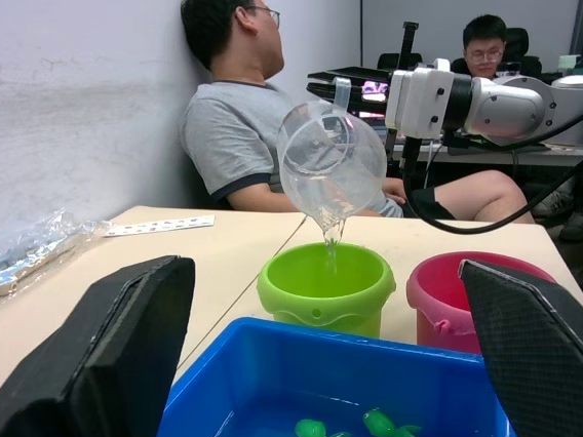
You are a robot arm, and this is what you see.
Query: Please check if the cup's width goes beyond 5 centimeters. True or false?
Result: true
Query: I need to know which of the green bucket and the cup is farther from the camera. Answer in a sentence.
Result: When the green bucket and the cup are compared by camera distance, the farther is the green bucket.
